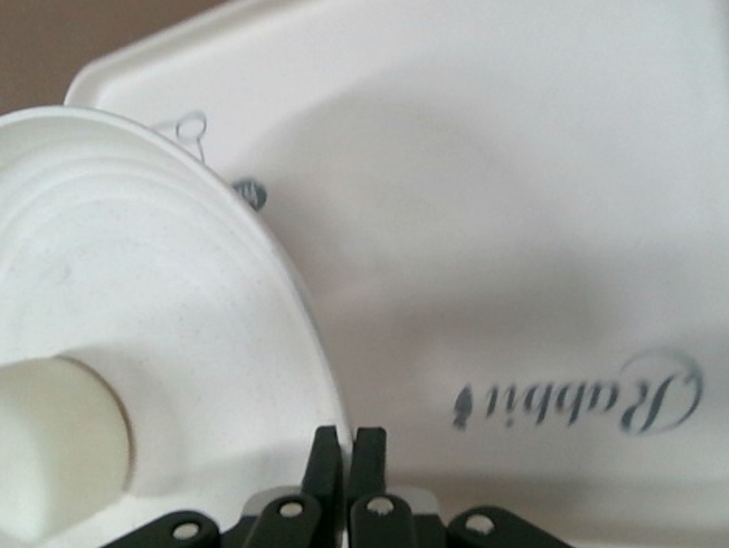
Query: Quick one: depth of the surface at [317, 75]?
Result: 23.9cm
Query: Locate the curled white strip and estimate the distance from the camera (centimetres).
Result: I can't answer that: there isn't a curled white strip in the photo.
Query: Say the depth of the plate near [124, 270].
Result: 20.0cm
